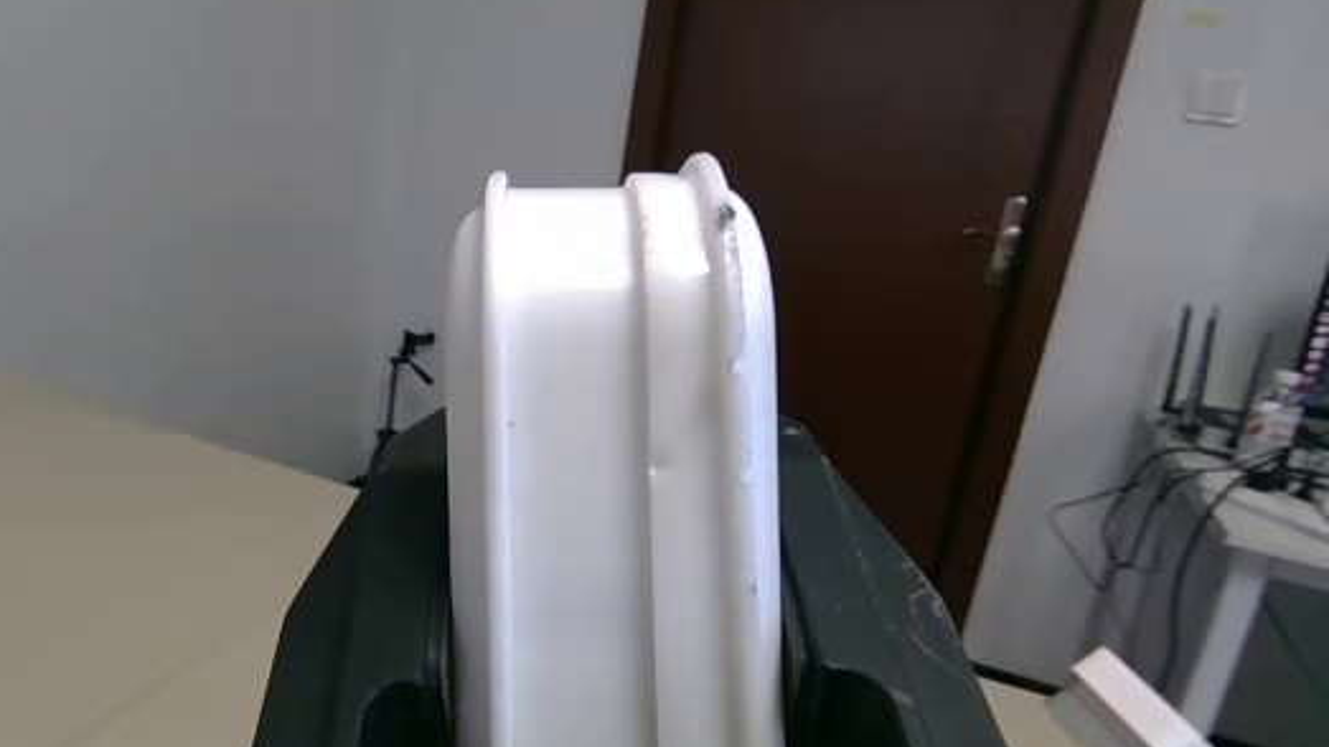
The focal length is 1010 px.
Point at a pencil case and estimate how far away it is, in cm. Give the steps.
Position in the image: (616, 522)
Opposite edges: (451, 504), (776, 494)
Size in the image = √((776 - 451)² + (504 - 494)²) = 325 px
True size ≈ 2.7 cm
Distance from the camera = focal length · true size / size in the image = 1010 · 2.7 / 325 = 8.4 cm
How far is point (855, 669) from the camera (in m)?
0.07
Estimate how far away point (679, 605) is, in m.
0.08
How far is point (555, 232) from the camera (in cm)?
8.9
